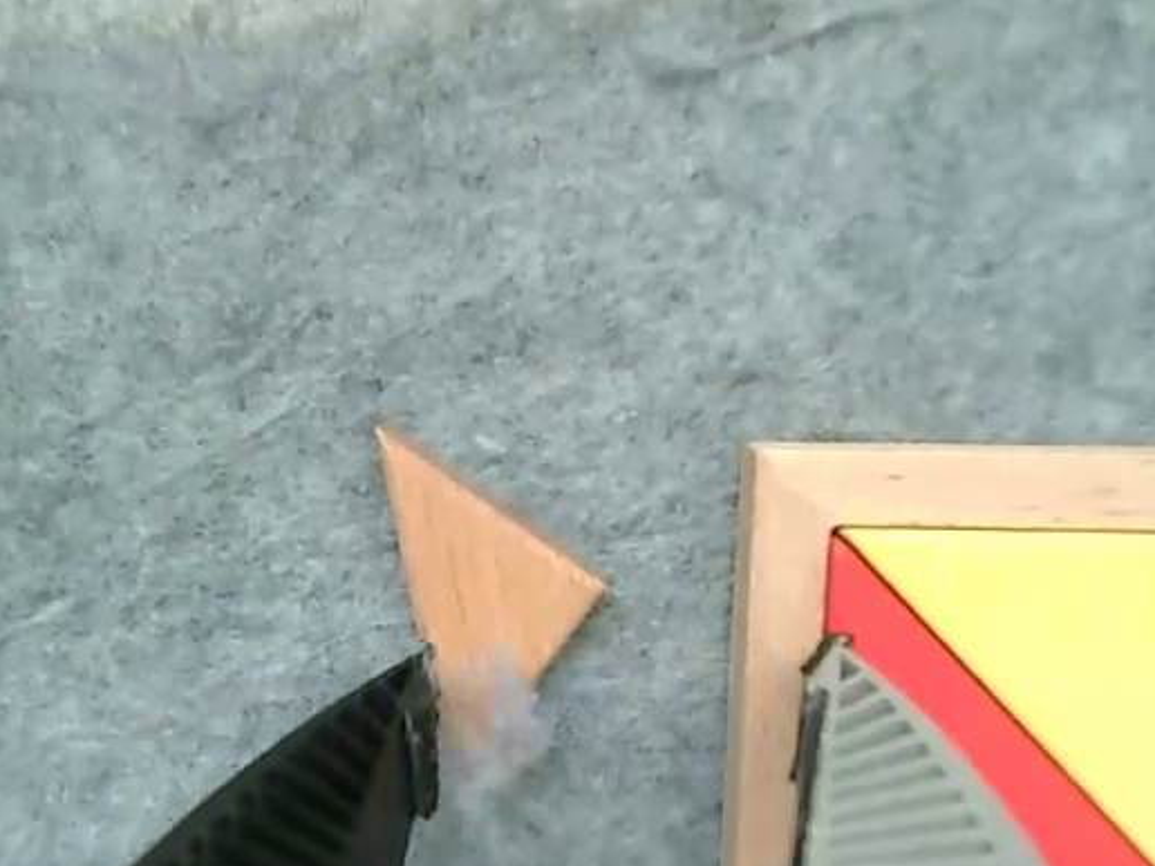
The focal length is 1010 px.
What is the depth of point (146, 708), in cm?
14.2
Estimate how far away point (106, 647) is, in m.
0.141
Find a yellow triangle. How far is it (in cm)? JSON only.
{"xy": [1080, 625], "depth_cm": 12.4}
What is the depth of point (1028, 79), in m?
0.121
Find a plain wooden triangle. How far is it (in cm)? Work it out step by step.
Pixel: (491, 585)
Endpoints: (415, 617), (496, 504)
Apparent span = sqrt((496 - 415)^2 + (617 - 504)^2) = 139 px
Actual span ≈ 1.9 cm
Depth = focal length * actual span / apparent span = 1010 * 1.9 / 139 = 13.8 cm
